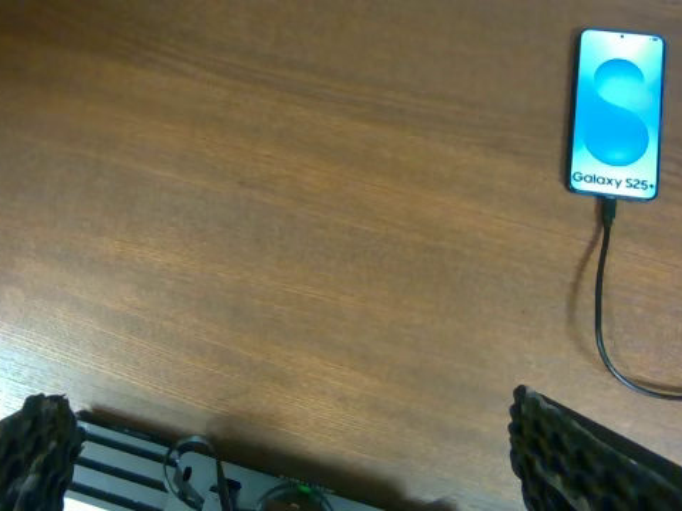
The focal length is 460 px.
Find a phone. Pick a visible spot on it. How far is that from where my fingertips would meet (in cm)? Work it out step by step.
Where the fingertips would meet: at (293, 419), depth ≈ 9.5 cm
Phone: at (617, 111), depth ≈ 40.9 cm
Ahead = object depth - fingertip depth = 40.9 - 9.5 = 31.4 cm
Right of the fingertips ≈ 28.6 cm
Down from the fingertips ≈ -16.4 cm
Total distance = √(ahead² + right² + down²) = √(31.4² + 28.6² + (-16.4)²) = 45.5 cm
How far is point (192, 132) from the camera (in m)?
0.43
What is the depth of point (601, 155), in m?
0.40
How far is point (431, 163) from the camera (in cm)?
41.6
